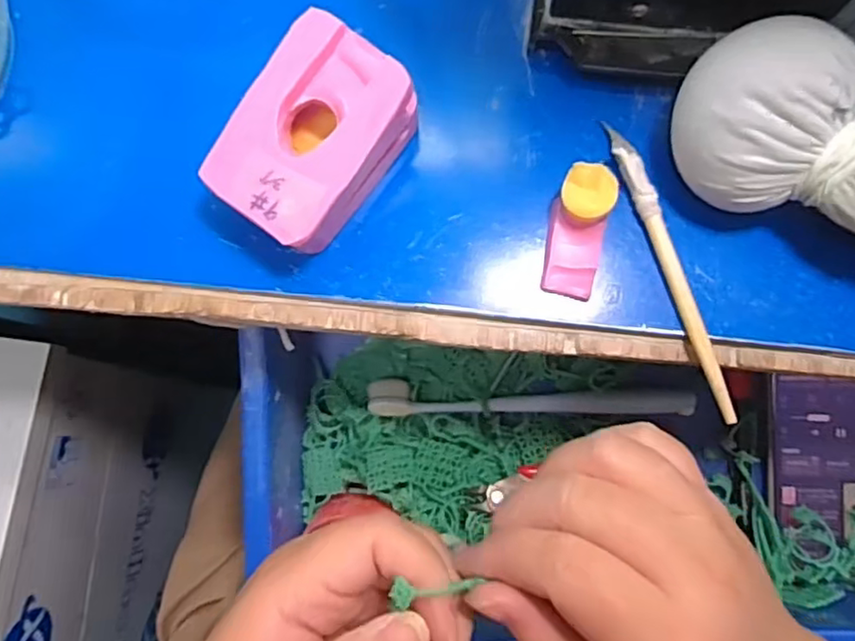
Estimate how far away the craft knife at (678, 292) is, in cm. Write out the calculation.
Edges: (616, 130), (736, 422)
True span parallel to the image plane ≈ 11.7 cm
Span in the image = sqrt((736 - 616)^2 + (422 - 130)^2) = 316 px
Focal length ≈ 650 px
Distance from the camera = focal length * true span / span in the image = 650 * 11.7 / 316 = 24.1 cm
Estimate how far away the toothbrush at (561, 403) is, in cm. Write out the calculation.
Edges: (368, 397), (696, 397)
True span parallel to the image plane ≈ 18.4 cm
Span in the image = 696 - 368 = 328 px
Distance from the camera = focal length * true span / span in the image = 650 * 18.4 / 328 = 36.5 cm
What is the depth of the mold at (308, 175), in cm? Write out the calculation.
Edges: (375, 46), (249, 220)
True span parallel to the image plane ≈ 7.7 cm
Span in the image = sqrt((375 - 249)^2 + (220 - 46)^2) = 215 px
Distance from the camera = focal length * true span / span in the image = 650 * 7.7 / 215 = 23.3 cm
